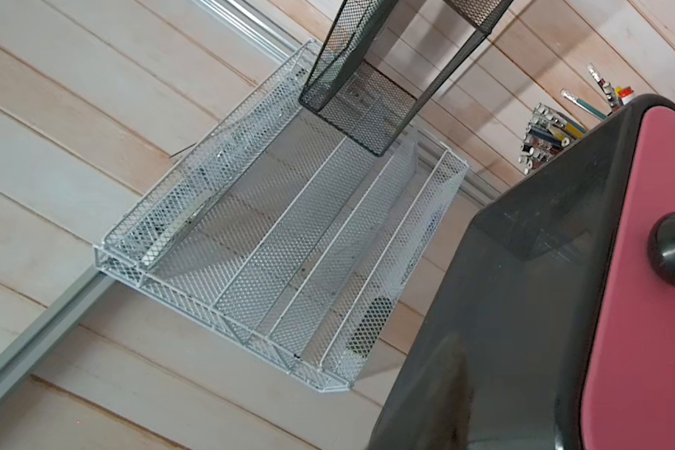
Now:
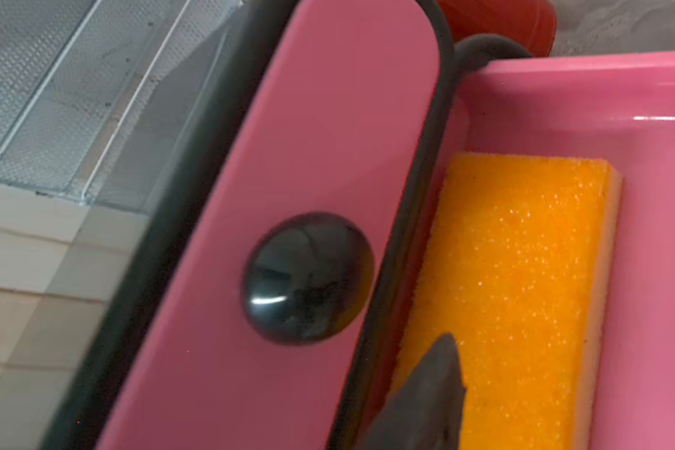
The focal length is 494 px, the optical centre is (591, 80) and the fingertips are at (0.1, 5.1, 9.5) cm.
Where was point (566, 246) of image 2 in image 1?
out of view
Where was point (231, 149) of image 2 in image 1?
[628, 186]
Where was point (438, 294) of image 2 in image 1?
out of view
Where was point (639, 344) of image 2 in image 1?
out of view
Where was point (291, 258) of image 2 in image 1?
out of view
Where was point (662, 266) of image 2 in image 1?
out of view
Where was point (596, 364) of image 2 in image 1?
out of view
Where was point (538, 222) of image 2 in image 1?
out of view
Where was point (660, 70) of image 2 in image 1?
out of view
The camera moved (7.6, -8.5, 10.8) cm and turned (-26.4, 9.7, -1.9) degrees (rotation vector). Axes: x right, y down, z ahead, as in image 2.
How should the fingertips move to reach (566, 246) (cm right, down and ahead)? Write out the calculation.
In image 1: out of view, so can't triangulate
Depth by eye ≈ 17.5 cm
Right of the camera ≈ -0.9 cm
Down from the camera ≈ 5.5 cm
From the fingertips = (right, down, depth) − fingertips = (-0.9, 5.5, 17.5) − (0.1, 5.1, 9.5) = (-1.0, 0.4, 8.0) cm
Between the fingers? no
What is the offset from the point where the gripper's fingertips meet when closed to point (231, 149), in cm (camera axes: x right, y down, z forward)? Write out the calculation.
In image 1: (628, 186)
Lens distortion: small
Without the rotation = (628, 186) rotated by (26.4, -9.7, 1.9) degrees = (543, -47)
Parallax in x = 543 − 231 = 312 px
Pixels from centre = 543 − 591 = -48 px
Depth = (focal length × move right − pixels from centre × move ahead) ÷ parallax = (494 × 7.6 − (-48) × 10.8) ÷ 312 = (3754.4 − (-518.4)) ÷ 312 = 4272.8 ÷ 312 = 13.7 cm
Right of the camera = (x − centre x) × depth ÷ focal length = (231 − 591) × 13.7 ÷ 494 = -10.0 cm
Down from the camera = (y − centre y) × depth ÷ focal length = (149 − 80) × 13.7 ÷ 494 = 1.9 cm
From the fingertips = (right, down, depth) − fingertips = (-10.0, 1.9, 13.7) − (0.1, 5.1, 9.5) = (-10.1, -3.2, 4.2) cm
Between the fingers? no
